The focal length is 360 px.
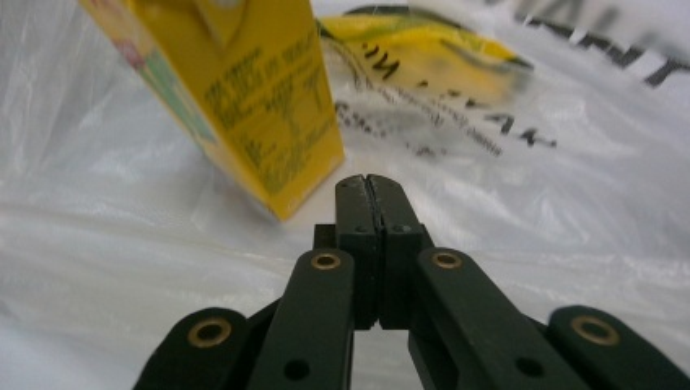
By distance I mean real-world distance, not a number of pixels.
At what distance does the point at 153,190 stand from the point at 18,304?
0.235ft

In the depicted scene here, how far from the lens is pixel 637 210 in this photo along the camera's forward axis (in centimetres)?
13.3

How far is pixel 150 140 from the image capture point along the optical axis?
18.8 cm

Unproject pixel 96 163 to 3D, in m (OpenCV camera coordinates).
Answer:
(-0.131, -0.017, 0.186)

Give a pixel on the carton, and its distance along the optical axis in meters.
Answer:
[244, 90], 0.099 meters

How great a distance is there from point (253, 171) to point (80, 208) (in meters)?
0.112

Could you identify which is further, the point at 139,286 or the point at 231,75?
the point at 139,286

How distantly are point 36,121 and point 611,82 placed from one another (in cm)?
31.1

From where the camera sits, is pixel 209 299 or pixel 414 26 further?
pixel 414 26

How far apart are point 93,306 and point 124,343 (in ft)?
0.079

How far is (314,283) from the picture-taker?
6.6 centimetres

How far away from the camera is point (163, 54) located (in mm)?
79

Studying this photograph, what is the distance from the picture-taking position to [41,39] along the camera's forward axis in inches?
9.96

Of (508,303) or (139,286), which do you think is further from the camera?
(139,286)

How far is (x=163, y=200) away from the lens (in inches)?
6.64

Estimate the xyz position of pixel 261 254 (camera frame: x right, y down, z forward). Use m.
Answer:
(-0.035, 0.025, 0.148)

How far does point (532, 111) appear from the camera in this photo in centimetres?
15.8

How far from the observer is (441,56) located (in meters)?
0.176
